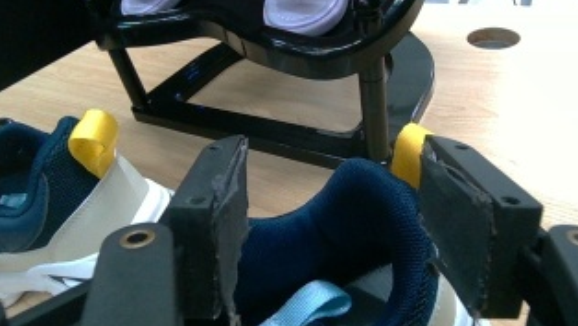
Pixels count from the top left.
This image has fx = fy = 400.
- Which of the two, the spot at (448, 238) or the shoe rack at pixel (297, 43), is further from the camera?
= shoe rack at pixel (297, 43)
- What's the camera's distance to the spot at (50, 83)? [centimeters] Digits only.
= 51.4
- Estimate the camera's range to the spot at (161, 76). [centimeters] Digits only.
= 47.0
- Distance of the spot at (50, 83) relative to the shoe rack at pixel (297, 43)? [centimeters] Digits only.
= 42.4
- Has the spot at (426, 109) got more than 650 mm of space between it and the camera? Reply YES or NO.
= NO.
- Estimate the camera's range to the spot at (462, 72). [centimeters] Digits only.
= 36.0
